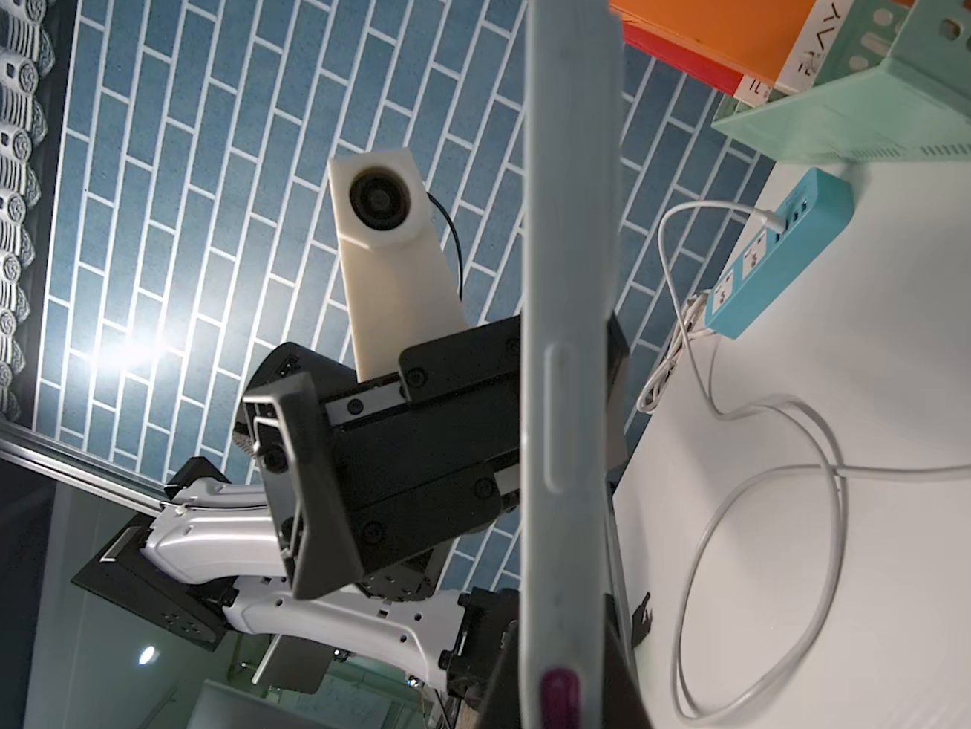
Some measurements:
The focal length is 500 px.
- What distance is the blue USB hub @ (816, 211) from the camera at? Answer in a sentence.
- Looking through the camera, the blue USB hub @ (816, 211) is about 37.1 centimeters away.
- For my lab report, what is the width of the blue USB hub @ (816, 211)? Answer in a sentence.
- The blue USB hub @ (816, 211) measures 4.6 centimeters across.
